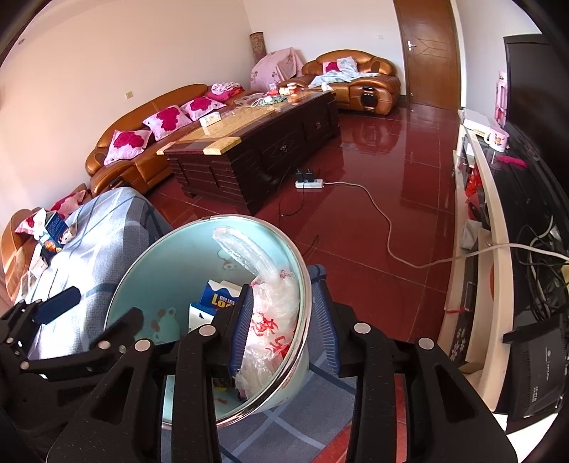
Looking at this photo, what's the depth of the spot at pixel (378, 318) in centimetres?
The camera is 66.6 centimeters from the spot at pixel (378, 318).
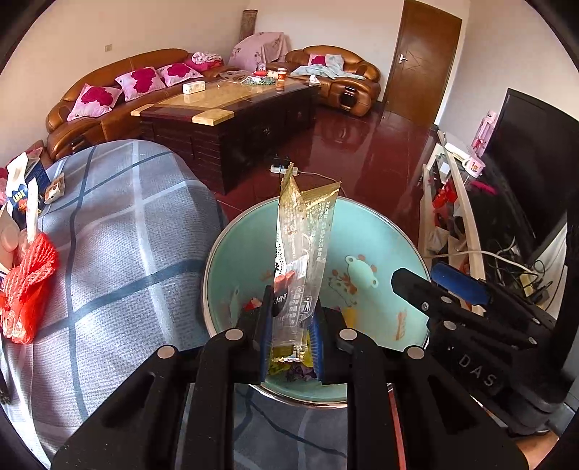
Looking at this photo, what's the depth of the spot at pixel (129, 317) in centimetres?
The camera is 12.7 centimeters from the spot at pixel (129, 317).
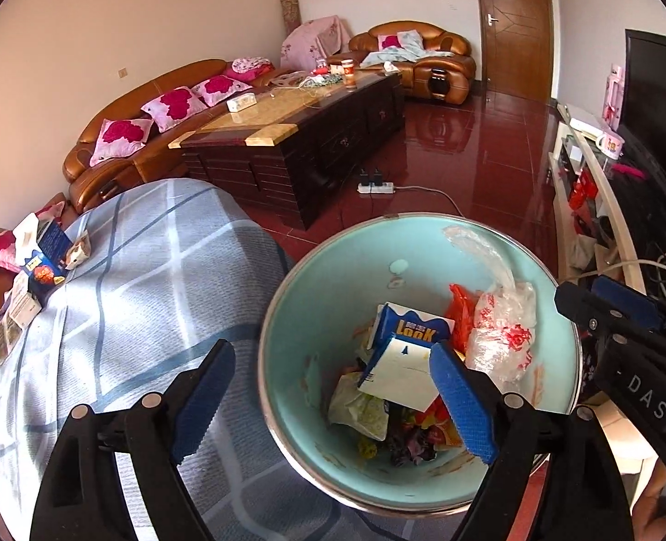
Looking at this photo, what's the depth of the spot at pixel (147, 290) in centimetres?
The camera is 20.4 centimeters from the spot at pixel (147, 290).
